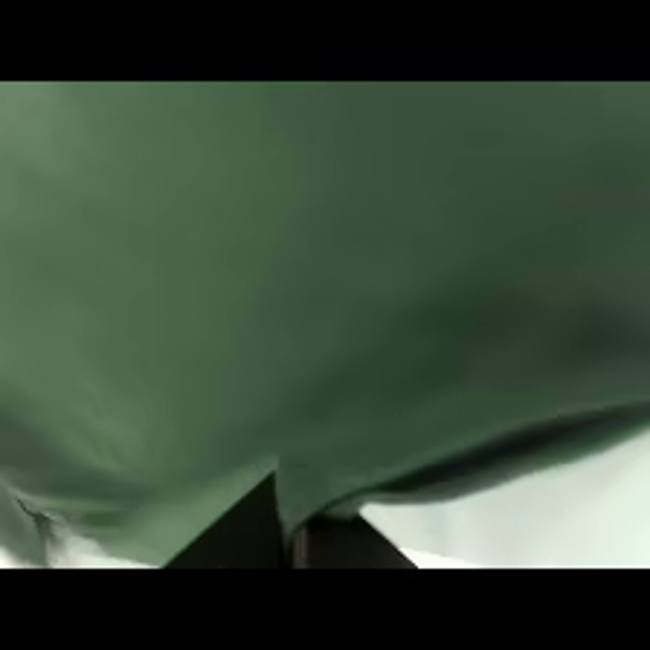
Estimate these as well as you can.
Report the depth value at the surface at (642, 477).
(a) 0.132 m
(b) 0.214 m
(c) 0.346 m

(b) 0.214 m

